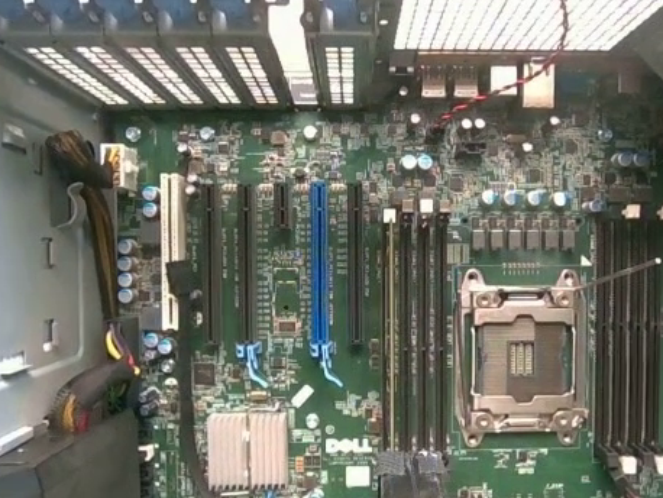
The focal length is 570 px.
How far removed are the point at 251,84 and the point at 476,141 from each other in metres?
0.13

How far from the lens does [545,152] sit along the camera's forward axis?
32.8cm

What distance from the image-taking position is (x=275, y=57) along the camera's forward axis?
0.826 feet

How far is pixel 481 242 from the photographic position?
0.32 m

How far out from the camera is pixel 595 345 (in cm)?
32.4

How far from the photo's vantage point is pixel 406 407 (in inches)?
12.74

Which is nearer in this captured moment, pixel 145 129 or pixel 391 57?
pixel 391 57

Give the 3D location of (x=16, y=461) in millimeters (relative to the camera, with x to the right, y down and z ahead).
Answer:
(-121, 82, 222)

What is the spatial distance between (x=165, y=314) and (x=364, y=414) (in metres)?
0.13

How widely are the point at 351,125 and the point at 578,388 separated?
0.668ft

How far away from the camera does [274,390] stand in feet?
1.08

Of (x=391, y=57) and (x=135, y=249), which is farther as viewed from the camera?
(x=135, y=249)

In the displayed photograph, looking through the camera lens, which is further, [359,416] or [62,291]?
[359,416]

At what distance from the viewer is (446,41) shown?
0.930 feet

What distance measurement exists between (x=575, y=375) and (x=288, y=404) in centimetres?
16.8

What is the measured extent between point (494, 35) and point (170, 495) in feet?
1.01

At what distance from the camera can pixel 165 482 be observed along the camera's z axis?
1.089 ft

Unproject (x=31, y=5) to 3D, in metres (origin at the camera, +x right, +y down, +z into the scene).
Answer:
(-0.112, -0.091, 0.223)

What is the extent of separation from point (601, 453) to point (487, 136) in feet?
0.64

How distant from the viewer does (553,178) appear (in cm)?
32.7

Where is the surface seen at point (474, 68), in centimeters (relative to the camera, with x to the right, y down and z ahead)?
(7.9, -9.9, 31.3)
